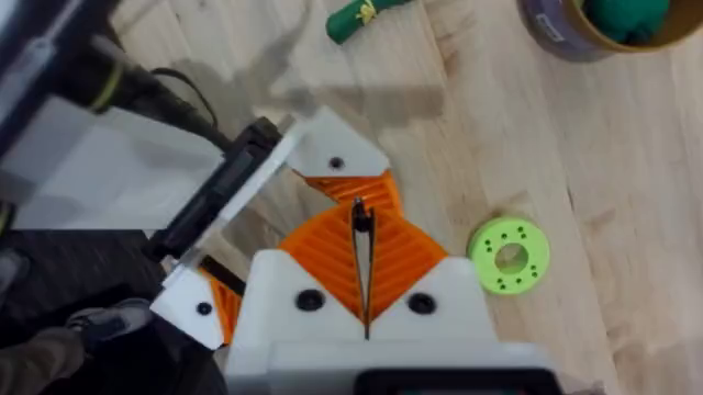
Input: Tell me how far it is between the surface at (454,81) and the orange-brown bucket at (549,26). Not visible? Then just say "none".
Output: approximately 9.6 cm
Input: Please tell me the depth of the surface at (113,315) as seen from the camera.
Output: approximately 134.1 cm
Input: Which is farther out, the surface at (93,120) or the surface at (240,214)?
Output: the surface at (240,214)
